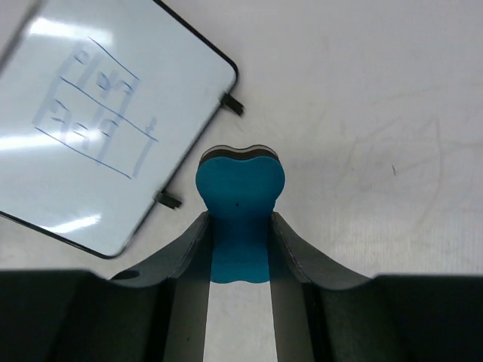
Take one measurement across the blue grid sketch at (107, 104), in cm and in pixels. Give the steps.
Actual span ≈ 11.1 cm
Edges: (79, 153), (128, 69)
Span in the image = √((128 - 79)² + (153 - 69)²) = 97 px
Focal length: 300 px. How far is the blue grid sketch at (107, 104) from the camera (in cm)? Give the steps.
Depth = focal length × actual span / span in the image = 300 × 11.1 / 97 = 34.3 cm
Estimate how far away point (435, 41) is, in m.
0.342
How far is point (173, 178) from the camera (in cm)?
38.2
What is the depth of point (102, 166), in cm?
34.8
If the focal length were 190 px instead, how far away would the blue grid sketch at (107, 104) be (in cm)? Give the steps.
Depth = focal length × actual span / span in the image = 190 × 11.1 / 97 = 21.7 cm
